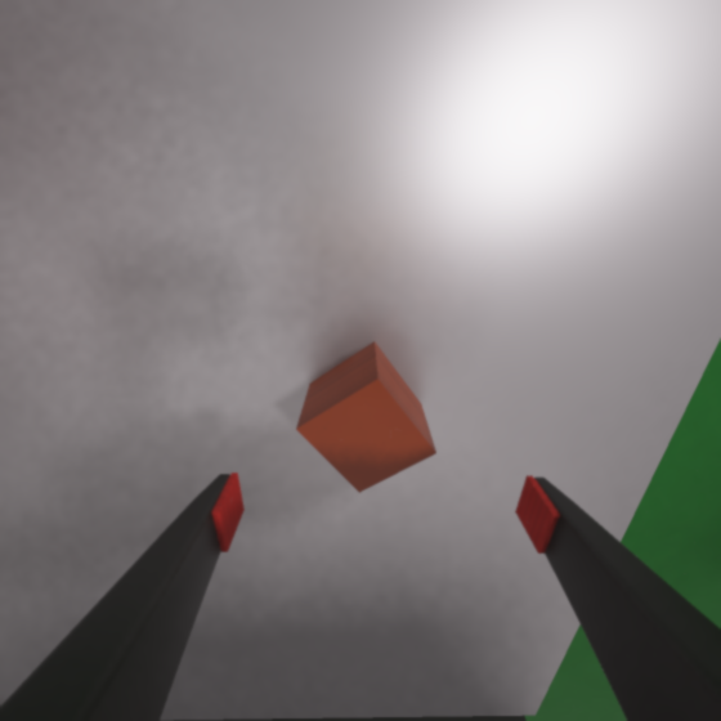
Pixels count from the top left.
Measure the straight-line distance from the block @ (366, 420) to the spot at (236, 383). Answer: They're about 7.9 cm apart.
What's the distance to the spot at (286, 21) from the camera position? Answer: 10.4 cm or so.
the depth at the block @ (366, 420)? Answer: About 12.8 cm from the camera.
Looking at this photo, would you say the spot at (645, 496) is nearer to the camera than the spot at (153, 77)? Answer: no
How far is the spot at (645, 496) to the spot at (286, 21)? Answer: It comes to 153.2 cm.
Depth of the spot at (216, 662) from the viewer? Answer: It's 30.0 cm away.
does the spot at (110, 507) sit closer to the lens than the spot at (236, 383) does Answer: no
